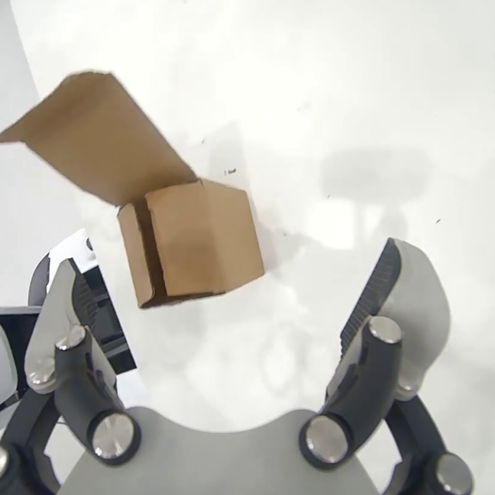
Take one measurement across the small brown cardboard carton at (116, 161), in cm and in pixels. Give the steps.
True span ≈ 14.5 cm
Endpoints: (54, 90), (228, 290)
Span in pixels = √((228 - 54)² + (290 - 90)²) = 265 px
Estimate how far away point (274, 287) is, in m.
0.252
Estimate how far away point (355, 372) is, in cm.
7.1
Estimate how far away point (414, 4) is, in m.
0.194
